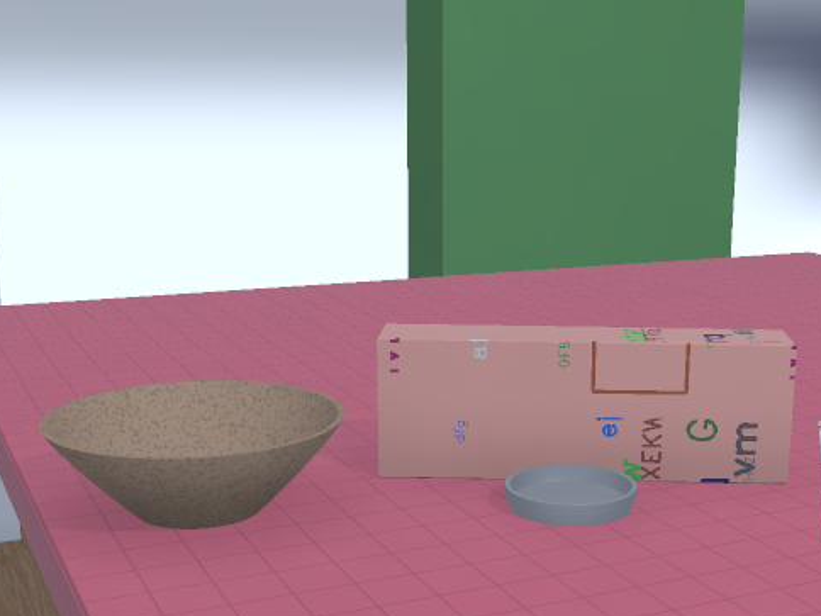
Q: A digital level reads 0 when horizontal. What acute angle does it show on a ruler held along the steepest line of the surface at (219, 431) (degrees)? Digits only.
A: 48
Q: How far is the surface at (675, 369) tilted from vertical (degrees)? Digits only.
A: 0
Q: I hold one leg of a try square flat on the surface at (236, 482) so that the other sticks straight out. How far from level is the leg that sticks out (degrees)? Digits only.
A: 41
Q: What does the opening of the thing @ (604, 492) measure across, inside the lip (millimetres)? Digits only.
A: 55
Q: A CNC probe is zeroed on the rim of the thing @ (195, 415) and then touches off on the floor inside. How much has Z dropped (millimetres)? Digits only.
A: 37
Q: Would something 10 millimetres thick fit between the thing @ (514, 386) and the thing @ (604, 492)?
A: No.
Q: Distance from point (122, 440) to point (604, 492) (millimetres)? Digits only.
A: 221
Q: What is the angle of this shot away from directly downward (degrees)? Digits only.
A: 79
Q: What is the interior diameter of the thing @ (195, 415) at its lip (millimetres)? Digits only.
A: 123
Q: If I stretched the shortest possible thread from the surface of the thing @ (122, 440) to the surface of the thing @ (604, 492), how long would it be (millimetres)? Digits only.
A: 78
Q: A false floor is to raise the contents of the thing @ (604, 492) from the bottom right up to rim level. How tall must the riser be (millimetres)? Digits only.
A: 8
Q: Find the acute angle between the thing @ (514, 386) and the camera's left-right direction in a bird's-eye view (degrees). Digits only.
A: 5
